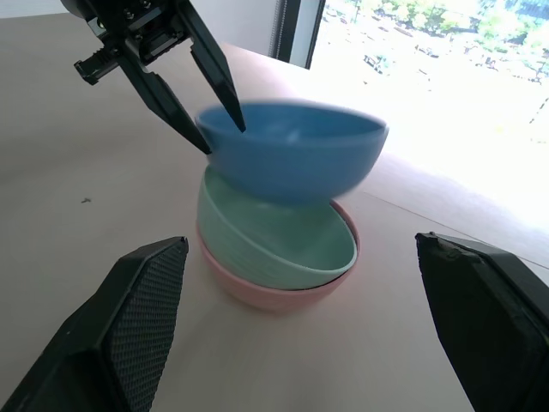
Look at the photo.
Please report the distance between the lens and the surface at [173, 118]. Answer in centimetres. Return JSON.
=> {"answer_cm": 20.6}
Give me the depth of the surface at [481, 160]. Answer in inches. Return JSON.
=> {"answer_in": 21.4}
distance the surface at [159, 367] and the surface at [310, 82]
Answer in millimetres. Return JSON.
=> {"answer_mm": 697}
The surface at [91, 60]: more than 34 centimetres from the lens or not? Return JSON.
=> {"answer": false}
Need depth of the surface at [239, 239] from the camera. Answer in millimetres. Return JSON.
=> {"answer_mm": 201}
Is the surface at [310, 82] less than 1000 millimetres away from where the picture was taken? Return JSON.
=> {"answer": true}
